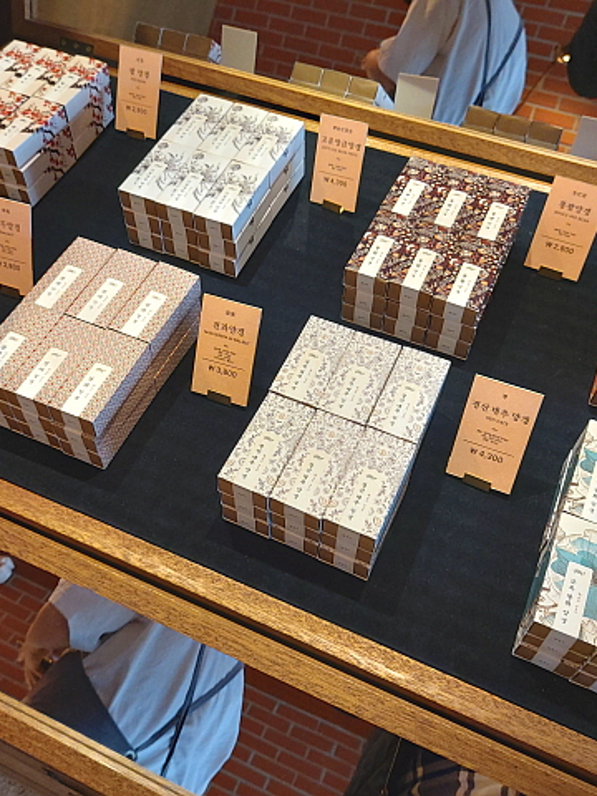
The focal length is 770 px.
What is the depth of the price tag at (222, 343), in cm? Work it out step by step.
Endpoints: (233, 300), (217, 399)
True size ≈ 8.6 cm
Size in the image = √((233 - 217)² + (399 - 300)²) = 100 px
Depth = focal length · true size / size in the image = 770 · 8.6 / 100 = 66.2 cm
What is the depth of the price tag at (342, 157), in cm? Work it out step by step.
Endpoints: (344, 118), (330, 206)
True size ≈ 9.4 cm
Size in the image = √((344 - 330)² + (206 - 118)²) = 89 px
Depth = focal length · true size / size in the image = 770 · 9.4 / 89 = 81.3 cm
